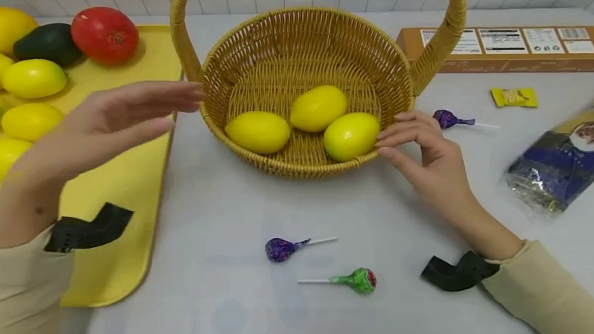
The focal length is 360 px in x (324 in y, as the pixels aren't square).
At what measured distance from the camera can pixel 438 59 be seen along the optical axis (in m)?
0.340

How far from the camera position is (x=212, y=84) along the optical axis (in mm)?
445

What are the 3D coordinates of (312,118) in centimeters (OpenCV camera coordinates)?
(1.9, -6.6, 44.0)

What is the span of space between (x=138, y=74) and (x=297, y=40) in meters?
0.239

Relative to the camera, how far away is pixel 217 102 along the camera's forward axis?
468 mm

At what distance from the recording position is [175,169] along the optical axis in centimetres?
45.0

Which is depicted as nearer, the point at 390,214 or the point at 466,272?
the point at 466,272

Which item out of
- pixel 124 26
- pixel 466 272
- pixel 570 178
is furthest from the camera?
pixel 124 26

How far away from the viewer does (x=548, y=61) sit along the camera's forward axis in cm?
48.8

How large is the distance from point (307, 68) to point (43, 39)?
1.208ft

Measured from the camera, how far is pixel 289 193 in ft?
1.444

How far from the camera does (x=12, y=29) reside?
0.474 meters

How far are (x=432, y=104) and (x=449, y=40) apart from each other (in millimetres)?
172

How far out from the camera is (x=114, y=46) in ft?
1.540

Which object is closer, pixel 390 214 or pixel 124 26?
pixel 390 214

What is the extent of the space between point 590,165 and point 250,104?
1.356 ft

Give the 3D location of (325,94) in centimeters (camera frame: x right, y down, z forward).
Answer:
(3.5, -9.9, 43.6)

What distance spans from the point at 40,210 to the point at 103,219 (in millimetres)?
47

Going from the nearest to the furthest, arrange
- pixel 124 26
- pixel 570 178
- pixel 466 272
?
pixel 466 272 < pixel 570 178 < pixel 124 26

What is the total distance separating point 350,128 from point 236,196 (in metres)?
0.163

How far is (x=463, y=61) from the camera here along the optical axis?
1.607 ft

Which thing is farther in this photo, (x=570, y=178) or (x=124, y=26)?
(x=124, y=26)

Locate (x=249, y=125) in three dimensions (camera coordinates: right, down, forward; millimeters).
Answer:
(-53, -51, 399)
